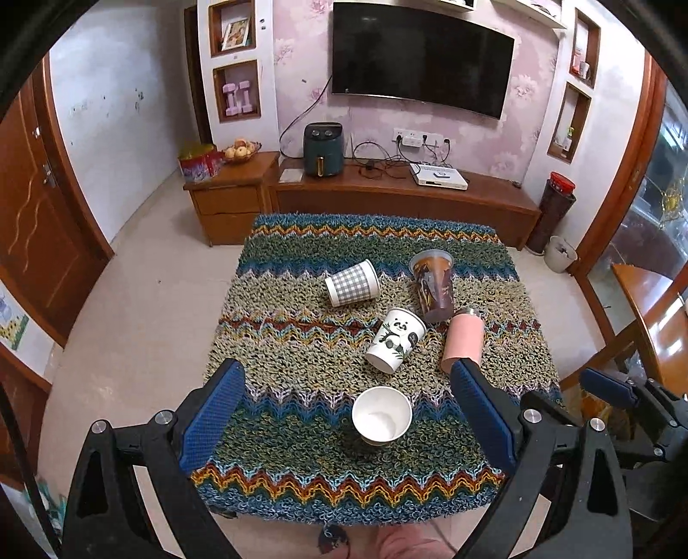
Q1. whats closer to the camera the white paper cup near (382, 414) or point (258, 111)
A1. the white paper cup near (382, 414)

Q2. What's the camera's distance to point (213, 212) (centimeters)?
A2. ~135.9 centimeters

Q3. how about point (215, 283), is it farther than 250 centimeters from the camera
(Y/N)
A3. N

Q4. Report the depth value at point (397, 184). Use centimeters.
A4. ~140.2 centimeters

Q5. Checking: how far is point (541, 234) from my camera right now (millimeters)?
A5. ~1521 millimeters

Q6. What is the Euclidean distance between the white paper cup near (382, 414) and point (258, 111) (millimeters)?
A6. ~1667 millimeters

